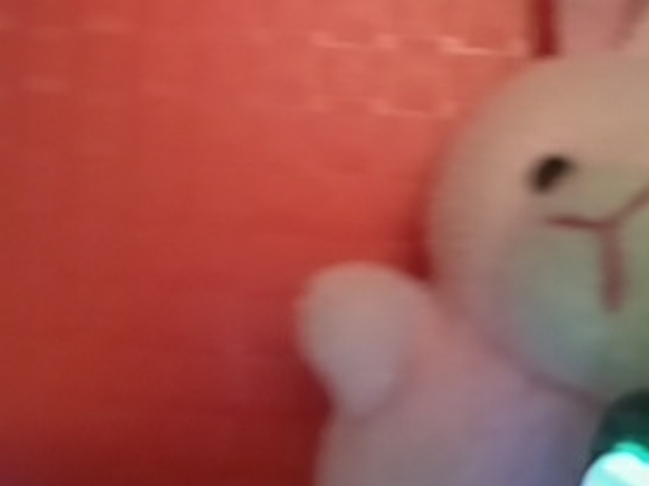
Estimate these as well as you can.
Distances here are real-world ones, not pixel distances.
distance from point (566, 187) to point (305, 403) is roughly 4.7cm
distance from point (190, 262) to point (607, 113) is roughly 5.4cm
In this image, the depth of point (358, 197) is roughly 10.1cm.
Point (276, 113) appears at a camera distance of 10.1cm.
